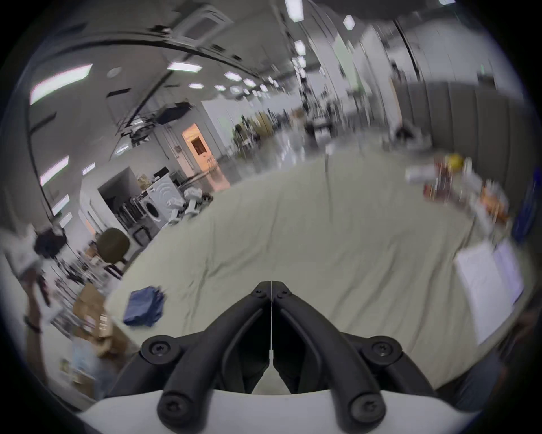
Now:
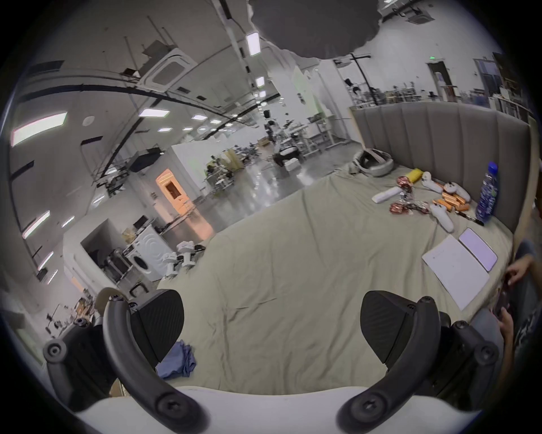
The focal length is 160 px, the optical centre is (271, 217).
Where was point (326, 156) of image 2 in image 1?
[359, 134]
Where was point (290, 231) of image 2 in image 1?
[303, 191]
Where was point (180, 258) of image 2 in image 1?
[186, 205]
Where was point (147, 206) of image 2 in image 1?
[170, 159]
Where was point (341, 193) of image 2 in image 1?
[369, 163]
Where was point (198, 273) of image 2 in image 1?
[198, 221]
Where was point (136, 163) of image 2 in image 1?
[163, 116]
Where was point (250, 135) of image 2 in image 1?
[285, 102]
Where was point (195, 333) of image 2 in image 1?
[173, 281]
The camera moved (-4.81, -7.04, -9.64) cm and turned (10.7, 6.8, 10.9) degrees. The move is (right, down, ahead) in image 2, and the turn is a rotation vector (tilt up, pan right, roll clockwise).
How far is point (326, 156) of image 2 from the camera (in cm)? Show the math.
In image 1: (359, 134)
Lens distortion: too large to triangulate
Depth ≈ 312.9 cm
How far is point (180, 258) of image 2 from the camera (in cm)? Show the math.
In image 1: (186, 205)
Lens distortion: too large to triangulate
Depth ≈ 118.6 cm
